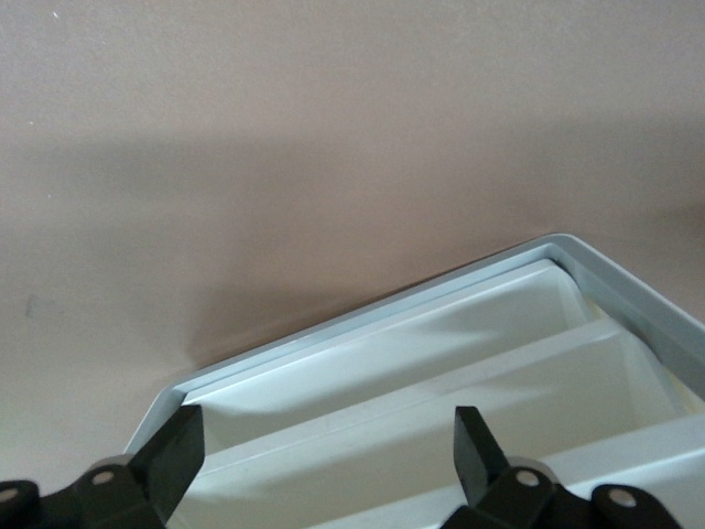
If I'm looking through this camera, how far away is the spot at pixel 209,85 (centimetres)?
22.6 centimetres

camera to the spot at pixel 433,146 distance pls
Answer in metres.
0.237 metres

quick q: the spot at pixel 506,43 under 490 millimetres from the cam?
yes

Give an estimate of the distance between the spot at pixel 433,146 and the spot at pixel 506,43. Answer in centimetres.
6.1 centimetres

